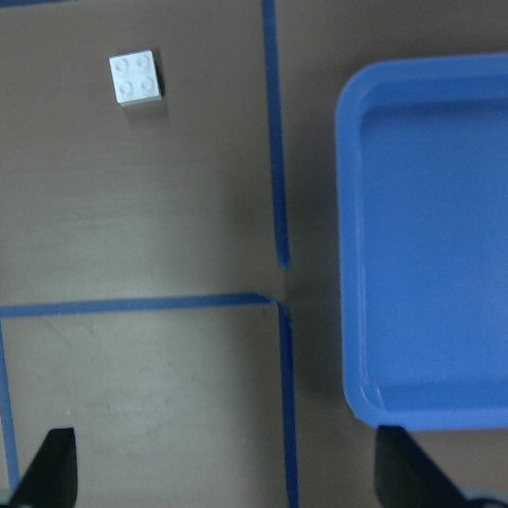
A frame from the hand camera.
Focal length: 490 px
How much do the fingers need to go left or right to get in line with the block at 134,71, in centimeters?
5.3 to the left
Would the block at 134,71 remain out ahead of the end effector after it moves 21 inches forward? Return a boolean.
false
